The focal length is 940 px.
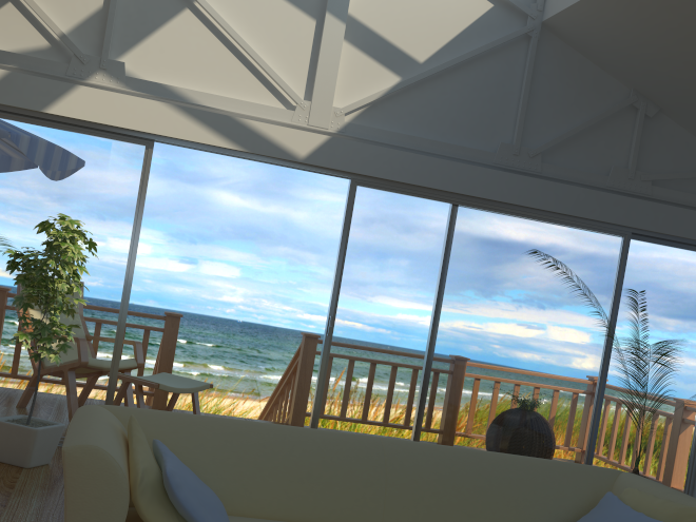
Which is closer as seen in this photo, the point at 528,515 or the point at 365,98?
the point at 528,515

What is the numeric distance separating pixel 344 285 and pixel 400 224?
1.82 feet

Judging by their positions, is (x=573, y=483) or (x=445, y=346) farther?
(x=445, y=346)

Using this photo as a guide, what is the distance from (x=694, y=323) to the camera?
6.81m

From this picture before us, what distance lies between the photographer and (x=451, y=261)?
20.7ft

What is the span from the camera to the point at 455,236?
6328mm

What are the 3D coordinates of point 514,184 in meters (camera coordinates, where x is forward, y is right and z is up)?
(6.35, 1.12, 0.52)

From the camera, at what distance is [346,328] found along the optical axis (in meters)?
6.16

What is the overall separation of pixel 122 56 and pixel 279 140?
3.57 ft

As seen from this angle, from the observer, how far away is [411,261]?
20.5ft

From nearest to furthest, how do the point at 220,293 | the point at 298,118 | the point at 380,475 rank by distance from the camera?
the point at 380,475 → the point at 298,118 → the point at 220,293

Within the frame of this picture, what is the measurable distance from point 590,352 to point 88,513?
14.9 feet

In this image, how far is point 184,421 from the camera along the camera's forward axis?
3.59 m

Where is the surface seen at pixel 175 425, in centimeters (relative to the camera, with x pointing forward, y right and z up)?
(356, -66, -63)

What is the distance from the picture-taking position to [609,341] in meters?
6.58

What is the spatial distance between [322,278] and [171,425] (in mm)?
9184

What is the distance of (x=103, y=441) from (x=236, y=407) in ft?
32.1

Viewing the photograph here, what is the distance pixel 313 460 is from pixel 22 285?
2.33m

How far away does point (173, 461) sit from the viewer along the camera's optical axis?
10.2 ft

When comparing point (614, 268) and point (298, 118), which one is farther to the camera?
point (614, 268)

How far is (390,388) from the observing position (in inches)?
245

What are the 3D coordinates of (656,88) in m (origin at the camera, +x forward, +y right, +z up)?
(6.42, 2.09, 1.17)

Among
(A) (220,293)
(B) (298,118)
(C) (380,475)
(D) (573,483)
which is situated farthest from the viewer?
(A) (220,293)
